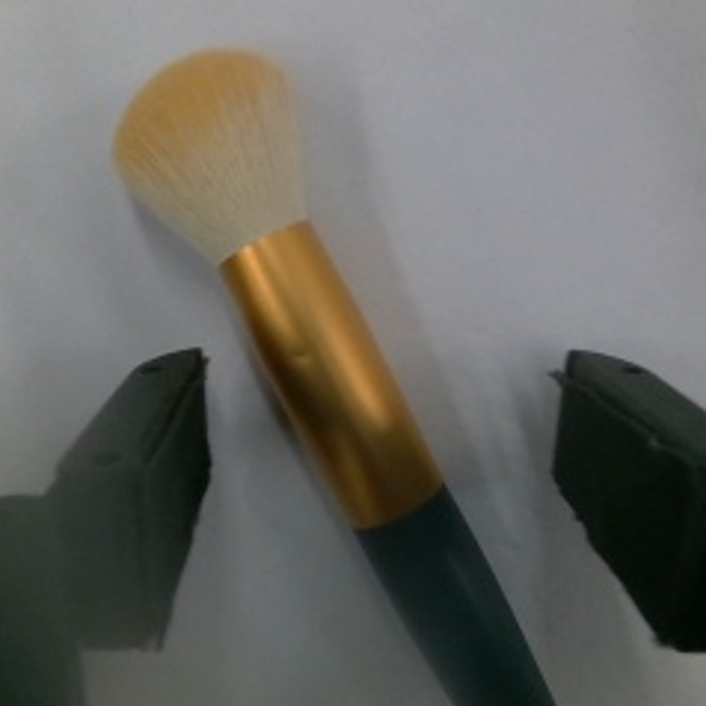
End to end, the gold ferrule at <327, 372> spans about 4.7 centimeters.
